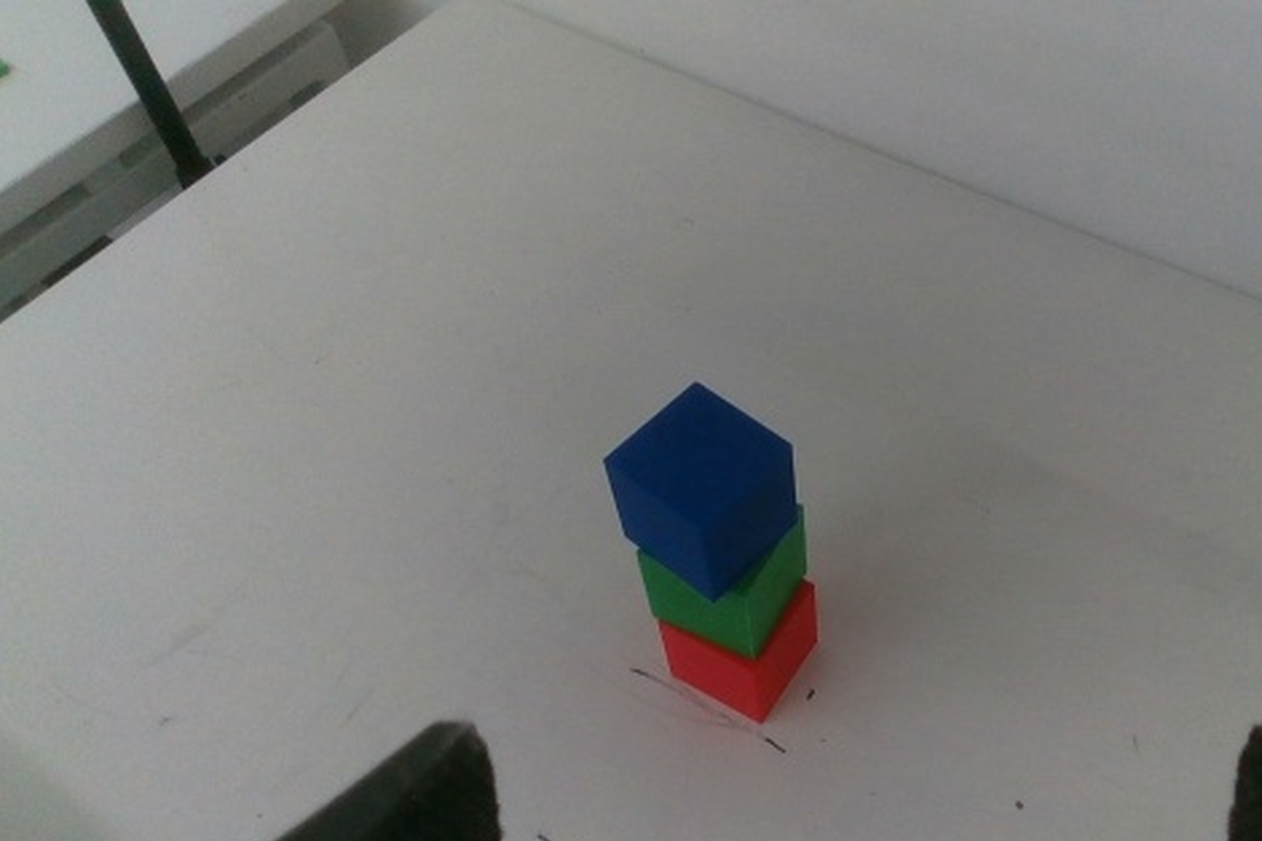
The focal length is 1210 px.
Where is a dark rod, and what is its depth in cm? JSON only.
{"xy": [167, 124], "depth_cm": 81.8}
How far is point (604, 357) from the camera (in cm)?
67.6
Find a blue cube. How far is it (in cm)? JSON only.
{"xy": [703, 470], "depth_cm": 43.8}
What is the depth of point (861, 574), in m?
0.584
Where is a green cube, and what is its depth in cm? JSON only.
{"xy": [732, 620], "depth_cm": 48.1}
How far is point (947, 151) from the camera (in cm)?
74.4
